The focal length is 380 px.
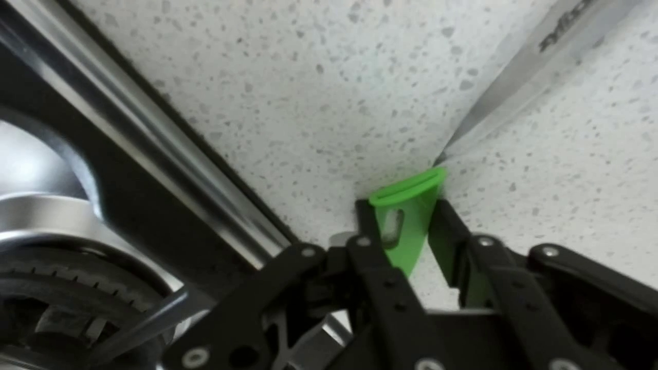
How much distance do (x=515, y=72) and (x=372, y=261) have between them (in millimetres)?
83

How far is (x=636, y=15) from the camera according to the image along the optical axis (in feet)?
0.403

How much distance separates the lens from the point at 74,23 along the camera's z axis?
0.117 m

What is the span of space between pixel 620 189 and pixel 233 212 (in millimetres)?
167

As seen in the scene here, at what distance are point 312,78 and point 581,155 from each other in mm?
114

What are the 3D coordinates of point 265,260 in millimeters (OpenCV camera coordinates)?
(-29, 33, 165)

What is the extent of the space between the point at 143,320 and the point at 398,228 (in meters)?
0.113

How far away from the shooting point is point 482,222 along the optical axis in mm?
175

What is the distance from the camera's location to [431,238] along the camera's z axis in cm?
16.7

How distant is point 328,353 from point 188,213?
0.335 ft

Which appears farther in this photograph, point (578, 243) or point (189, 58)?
point (578, 243)

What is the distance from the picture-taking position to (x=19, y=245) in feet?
0.651

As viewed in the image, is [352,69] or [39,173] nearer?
[352,69]

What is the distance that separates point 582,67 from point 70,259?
0.248 m

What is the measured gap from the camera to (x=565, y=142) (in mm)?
150

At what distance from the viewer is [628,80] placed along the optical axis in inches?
5.34

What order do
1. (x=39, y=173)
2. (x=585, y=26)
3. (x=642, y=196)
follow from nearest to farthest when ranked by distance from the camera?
1. (x=585, y=26)
2. (x=642, y=196)
3. (x=39, y=173)

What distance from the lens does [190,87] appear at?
13.6cm

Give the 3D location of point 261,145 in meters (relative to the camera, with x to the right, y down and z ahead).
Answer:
(-0.028, -0.016, 0.150)

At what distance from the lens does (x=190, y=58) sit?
0.424 feet

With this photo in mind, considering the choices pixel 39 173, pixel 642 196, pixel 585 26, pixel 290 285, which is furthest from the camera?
pixel 39 173

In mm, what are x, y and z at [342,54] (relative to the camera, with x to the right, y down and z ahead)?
(4, -45, 129)
